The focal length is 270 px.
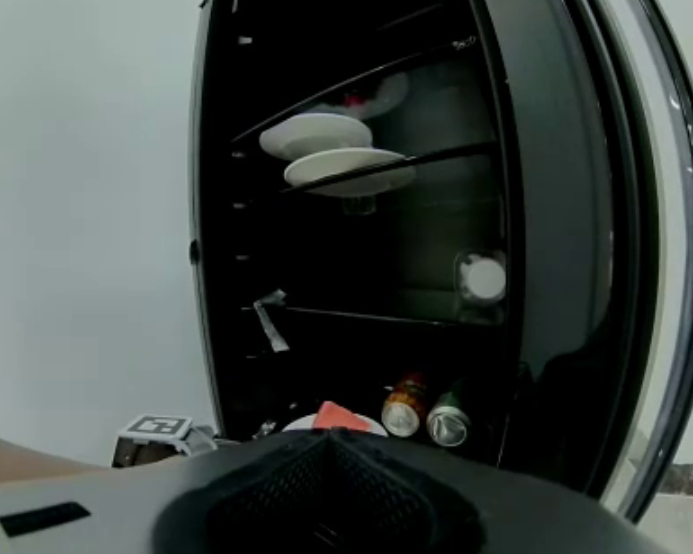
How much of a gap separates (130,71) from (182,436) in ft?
2.45

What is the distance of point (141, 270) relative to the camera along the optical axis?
19.67 inches

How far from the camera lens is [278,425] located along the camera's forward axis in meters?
0.39

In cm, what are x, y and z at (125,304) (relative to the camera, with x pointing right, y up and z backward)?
(-46.5, -5.4, -47.1)

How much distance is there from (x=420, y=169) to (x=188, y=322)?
59.6cm

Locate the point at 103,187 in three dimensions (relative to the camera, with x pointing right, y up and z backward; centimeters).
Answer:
(-49.5, 19.2, -43.0)

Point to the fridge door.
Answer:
(602, 193)

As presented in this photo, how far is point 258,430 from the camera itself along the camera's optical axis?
0.36 m

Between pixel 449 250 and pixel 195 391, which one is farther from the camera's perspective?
pixel 195 391

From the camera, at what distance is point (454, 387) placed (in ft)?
1.19

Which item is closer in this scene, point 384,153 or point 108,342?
point 384,153

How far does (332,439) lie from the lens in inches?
3.72

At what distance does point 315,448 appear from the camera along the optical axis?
3.53 inches

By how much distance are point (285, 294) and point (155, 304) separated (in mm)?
350

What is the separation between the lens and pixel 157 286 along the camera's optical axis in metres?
0.53

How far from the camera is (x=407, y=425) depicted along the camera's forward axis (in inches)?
13.58

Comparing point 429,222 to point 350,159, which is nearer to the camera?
point 350,159

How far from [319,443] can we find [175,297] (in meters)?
0.60
